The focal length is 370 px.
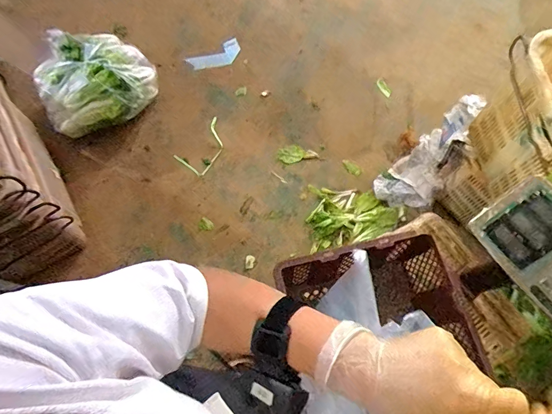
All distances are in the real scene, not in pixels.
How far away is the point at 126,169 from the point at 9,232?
532 mm

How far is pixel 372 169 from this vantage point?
1544mm

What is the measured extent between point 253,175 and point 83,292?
1252 mm

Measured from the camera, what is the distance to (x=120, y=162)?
148.1cm

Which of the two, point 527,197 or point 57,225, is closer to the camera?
point 527,197

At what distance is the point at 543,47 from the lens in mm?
917

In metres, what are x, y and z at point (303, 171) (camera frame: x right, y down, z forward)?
(0.114, -0.147, 1.542)

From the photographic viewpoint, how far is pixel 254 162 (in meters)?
1.522

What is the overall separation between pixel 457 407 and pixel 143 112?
1.530m

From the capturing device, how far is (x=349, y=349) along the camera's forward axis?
30.6 cm

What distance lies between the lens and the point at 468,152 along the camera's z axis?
46.47 inches

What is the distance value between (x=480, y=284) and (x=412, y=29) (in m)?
1.498

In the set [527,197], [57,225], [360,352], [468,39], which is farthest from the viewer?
[468,39]

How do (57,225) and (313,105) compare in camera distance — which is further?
(313,105)

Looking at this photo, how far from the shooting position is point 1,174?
850mm

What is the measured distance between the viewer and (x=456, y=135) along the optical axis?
119.8cm

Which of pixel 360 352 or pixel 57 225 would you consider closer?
pixel 360 352

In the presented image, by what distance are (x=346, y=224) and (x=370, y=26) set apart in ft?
3.532

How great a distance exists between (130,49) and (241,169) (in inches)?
25.58

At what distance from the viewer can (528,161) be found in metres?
0.933

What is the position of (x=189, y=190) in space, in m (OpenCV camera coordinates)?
(-0.343, -0.064, 1.474)

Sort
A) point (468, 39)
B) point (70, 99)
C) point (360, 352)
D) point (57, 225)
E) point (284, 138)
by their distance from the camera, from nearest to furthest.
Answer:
point (360, 352), point (57, 225), point (70, 99), point (284, 138), point (468, 39)

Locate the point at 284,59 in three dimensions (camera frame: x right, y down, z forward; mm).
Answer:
(38, -675, 1704)
